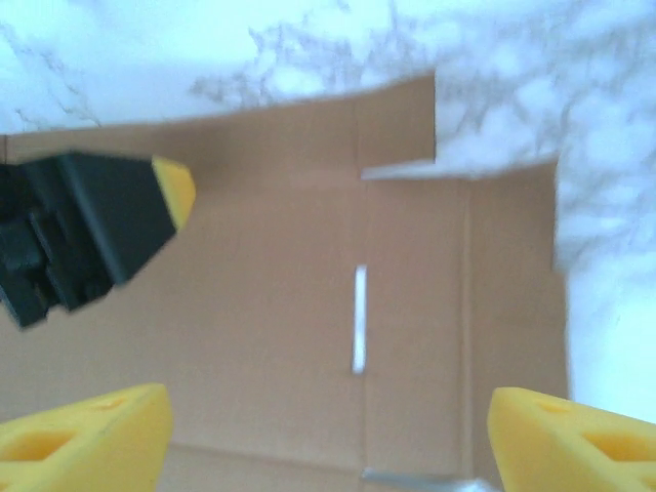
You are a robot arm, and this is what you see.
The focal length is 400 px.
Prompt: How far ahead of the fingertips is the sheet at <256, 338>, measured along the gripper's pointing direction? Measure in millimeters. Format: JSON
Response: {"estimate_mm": 124}

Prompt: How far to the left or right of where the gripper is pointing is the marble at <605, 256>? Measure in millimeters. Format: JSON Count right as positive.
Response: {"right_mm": 133}

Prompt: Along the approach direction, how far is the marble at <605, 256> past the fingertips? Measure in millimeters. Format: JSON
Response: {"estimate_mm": 107}

